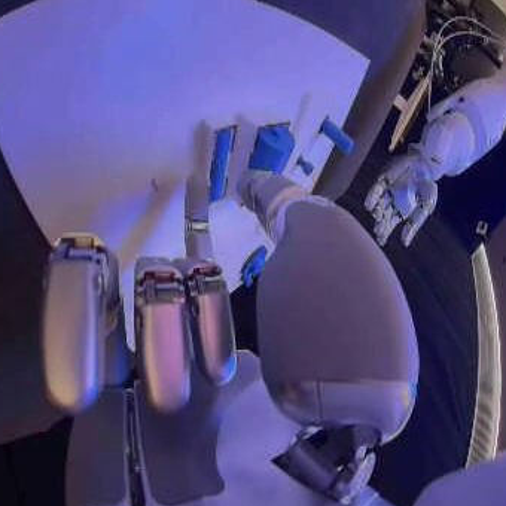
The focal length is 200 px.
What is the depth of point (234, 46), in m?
0.107
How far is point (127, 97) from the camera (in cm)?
8.6
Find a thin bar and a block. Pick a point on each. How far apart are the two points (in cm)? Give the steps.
Thin bar: pixel (222, 162), depth ~ 14.4 cm
Block: pixel (271, 149), depth ~ 14.3 cm
Difference in the image plane ~ 3.7 cm
Depth difference = 14.4 - 14.3 = 0.1 cm
Total distance = sqrt(difference in the image plane**2 + depth difference**2) = sqrt(3.7**2 + 0.1**2) = 3.7 cm
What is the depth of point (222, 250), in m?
0.263
